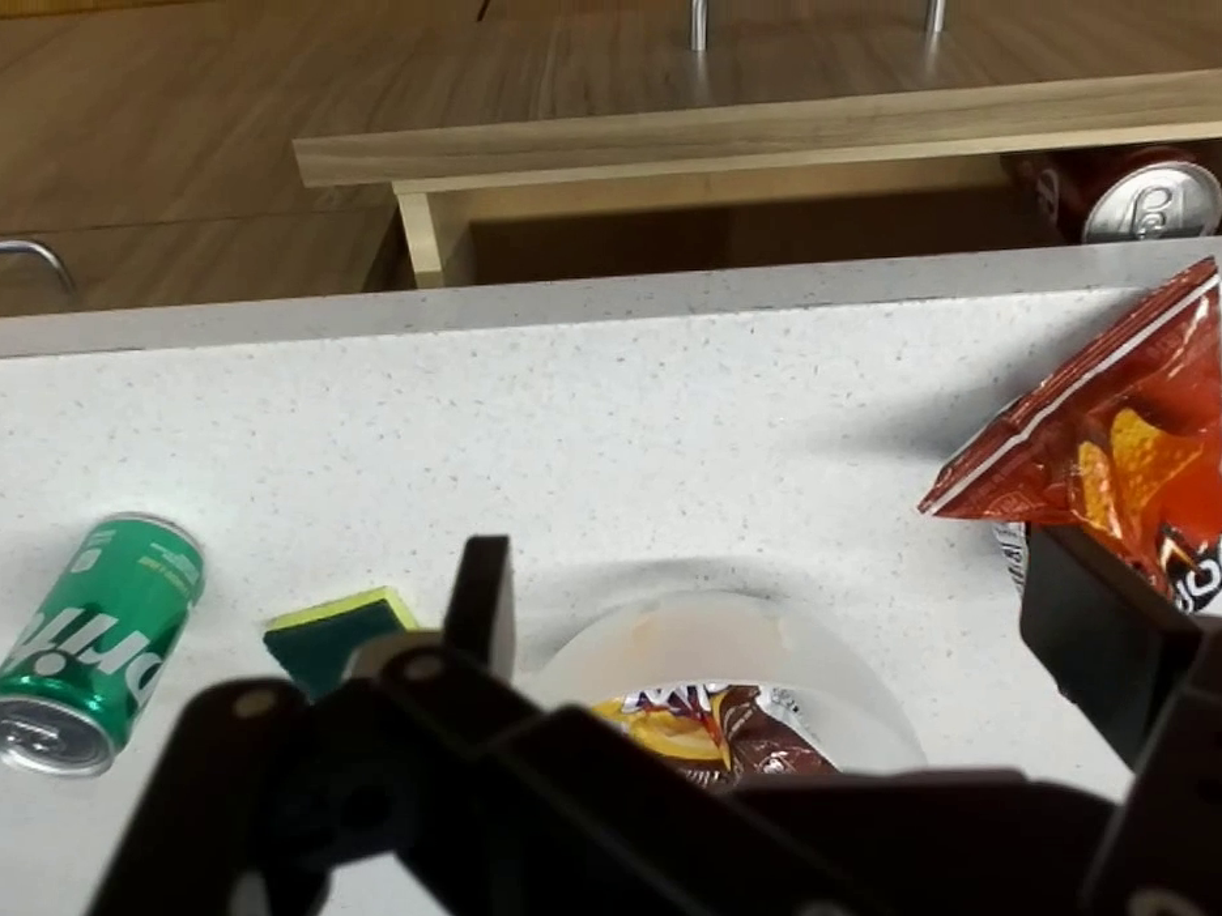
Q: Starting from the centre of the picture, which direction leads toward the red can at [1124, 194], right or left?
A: right
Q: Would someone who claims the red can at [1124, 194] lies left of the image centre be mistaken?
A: yes
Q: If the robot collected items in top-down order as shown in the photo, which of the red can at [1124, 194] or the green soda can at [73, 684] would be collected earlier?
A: the red can
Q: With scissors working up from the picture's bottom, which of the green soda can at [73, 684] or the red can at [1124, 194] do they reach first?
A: the green soda can
